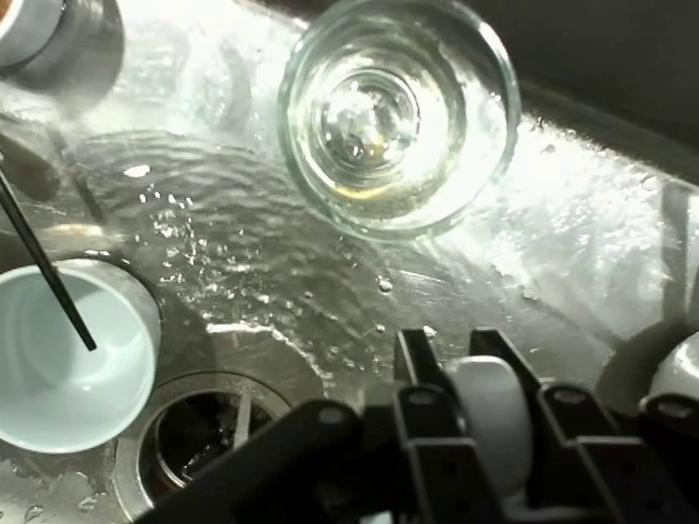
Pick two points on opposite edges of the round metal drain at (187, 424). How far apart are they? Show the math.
Real size ≈ 9.9 cm
Opposite edges: (112, 478), (252, 379)
Apparent size = √((252 - 112)² + (478 - 379)²) = 171 px
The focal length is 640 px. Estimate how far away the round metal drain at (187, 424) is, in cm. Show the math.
Distance = focal length × real size / apparent size = 640 × 9.9 / 171 = 37.1 cm
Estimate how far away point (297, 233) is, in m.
0.350
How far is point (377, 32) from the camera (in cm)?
24.7
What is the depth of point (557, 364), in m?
0.382
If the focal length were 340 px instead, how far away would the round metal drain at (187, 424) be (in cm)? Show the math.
Distance = focal length × real size / apparent size = 340 × 9.9 / 171 = 19.7 cm
